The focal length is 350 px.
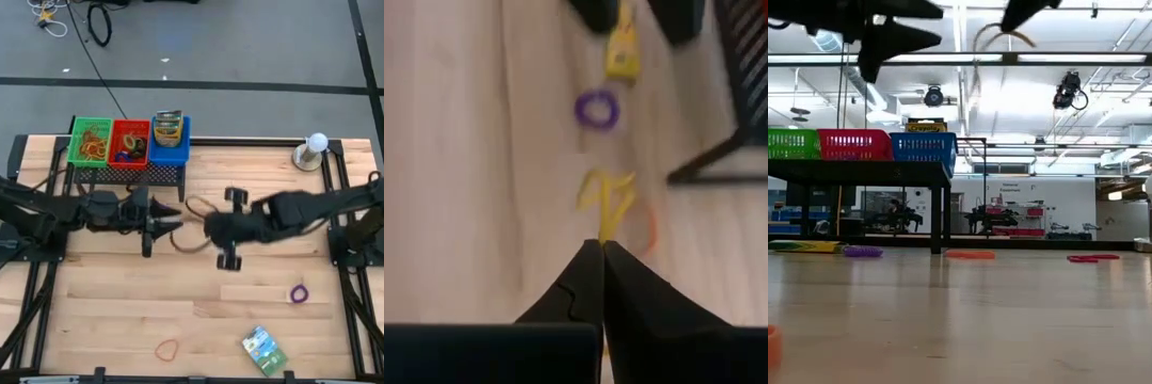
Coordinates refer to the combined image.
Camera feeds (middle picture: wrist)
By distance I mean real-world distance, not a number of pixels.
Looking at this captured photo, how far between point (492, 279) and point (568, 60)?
255mm

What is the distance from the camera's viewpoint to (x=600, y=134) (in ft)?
1.278

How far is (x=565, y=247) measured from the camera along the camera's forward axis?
351 millimetres

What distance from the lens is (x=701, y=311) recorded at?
6.4 cm

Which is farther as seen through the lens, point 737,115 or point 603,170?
point 603,170

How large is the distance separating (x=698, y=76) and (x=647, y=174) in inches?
6.16

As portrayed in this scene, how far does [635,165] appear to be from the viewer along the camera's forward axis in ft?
1.286

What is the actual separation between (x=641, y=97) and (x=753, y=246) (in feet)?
0.719

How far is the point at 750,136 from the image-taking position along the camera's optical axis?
10.58 inches

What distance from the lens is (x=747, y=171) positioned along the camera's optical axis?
1.407ft

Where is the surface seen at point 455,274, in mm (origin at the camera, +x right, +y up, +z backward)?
(-111, -77, -319)

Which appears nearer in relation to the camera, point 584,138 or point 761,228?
point 584,138

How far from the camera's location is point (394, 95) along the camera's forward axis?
13.49 inches

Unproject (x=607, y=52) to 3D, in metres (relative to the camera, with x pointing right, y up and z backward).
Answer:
(0.037, 0.163, -0.406)

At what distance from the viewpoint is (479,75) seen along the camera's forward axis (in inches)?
14.55

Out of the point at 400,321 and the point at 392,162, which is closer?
the point at 400,321

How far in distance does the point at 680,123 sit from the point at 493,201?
9.44 inches
